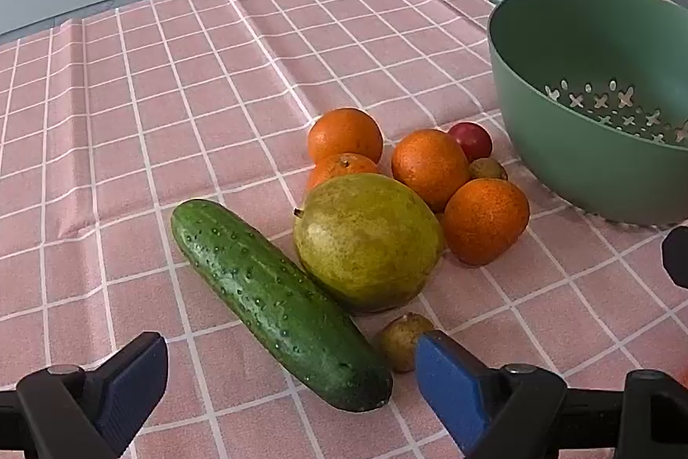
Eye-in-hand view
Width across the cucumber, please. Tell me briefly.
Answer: Something like 35 mm.
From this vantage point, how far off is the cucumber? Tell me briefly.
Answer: Depth: 247 mm.
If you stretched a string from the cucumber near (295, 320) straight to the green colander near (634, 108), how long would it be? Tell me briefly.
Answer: Approximately 314 mm.
